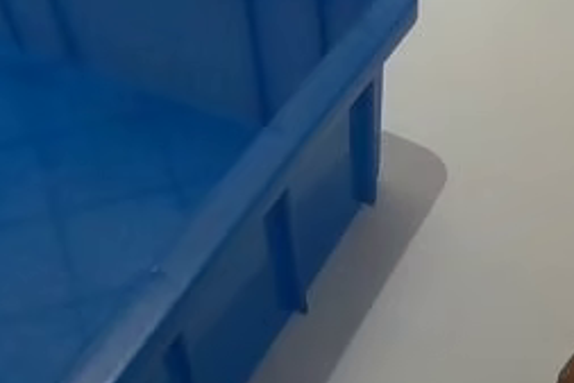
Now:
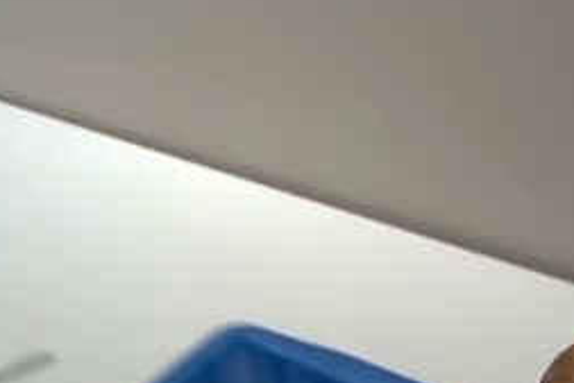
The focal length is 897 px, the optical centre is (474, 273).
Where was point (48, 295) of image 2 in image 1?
out of view
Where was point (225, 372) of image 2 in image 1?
out of view
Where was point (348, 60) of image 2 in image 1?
out of view
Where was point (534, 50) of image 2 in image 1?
out of view
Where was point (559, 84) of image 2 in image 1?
out of view
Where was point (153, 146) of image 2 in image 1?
out of view
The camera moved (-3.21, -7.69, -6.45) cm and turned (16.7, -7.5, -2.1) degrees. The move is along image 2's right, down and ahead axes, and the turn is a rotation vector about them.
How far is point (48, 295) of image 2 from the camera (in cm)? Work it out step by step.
Same point in image 1: out of view, so can't triangulate
Estimated depth ~ 51.1 cm
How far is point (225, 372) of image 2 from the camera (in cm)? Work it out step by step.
Same point in image 1: out of view, so can't triangulate
Estimated depth ~ 37.1 cm
